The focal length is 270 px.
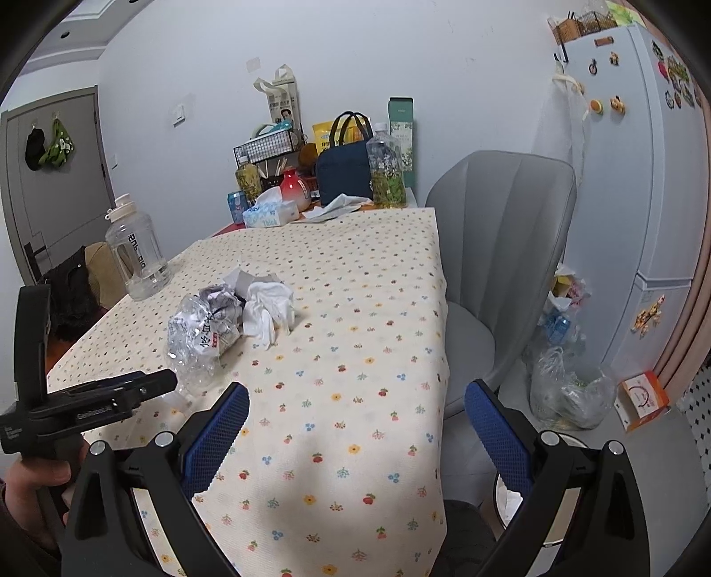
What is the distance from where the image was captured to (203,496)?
0.137 meters

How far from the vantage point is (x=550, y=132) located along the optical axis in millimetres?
714

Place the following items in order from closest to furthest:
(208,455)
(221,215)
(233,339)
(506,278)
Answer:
1. (208,455)
2. (233,339)
3. (506,278)
4. (221,215)

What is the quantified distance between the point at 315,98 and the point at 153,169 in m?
1.024

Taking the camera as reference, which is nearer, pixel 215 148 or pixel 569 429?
pixel 569 429

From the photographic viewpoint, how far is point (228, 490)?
0.470ft

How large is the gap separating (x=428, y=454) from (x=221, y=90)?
1.451 meters

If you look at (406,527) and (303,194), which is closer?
(406,527)

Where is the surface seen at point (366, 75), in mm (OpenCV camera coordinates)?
(42, -884, 776)

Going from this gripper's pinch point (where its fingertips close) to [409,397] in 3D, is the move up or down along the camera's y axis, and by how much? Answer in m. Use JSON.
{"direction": "down", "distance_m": 0.035}

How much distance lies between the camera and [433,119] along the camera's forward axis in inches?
33.07

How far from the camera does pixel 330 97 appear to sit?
2.788 feet

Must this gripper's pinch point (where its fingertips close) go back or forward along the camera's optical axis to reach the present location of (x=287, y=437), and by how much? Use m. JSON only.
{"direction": "forward", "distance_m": 0.053}

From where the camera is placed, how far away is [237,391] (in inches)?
3.91

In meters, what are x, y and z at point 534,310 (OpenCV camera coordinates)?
(0.343, 0.012, 0.442)

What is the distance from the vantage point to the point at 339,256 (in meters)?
0.446

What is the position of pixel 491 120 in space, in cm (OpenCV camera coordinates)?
(53.0, -71.8, 78.5)

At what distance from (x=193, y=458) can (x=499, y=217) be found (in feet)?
2.404

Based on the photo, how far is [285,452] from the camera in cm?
17.0

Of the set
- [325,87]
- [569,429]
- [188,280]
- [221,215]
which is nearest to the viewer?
[188,280]

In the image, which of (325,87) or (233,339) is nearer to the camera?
(233,339)

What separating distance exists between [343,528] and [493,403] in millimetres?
116

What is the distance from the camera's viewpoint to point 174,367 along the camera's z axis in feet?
0.730

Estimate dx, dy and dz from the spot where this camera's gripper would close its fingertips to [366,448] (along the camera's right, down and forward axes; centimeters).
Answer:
(0.6, 6.2, 3.8)

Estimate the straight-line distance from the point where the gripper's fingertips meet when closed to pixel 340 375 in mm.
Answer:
104

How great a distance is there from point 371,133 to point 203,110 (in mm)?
893

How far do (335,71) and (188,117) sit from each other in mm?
765
